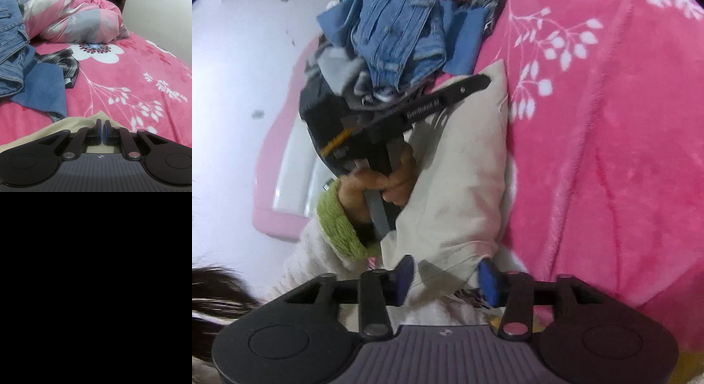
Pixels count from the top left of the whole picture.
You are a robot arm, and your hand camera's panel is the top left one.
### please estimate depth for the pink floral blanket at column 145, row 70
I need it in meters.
0.337 meters

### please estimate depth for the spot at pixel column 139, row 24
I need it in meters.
1.462 meters

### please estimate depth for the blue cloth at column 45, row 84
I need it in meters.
0.214 meters

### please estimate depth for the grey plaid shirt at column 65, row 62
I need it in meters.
0.293 meters

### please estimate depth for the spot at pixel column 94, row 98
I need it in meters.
0.223 meters

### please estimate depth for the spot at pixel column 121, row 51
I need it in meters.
0.432 meters

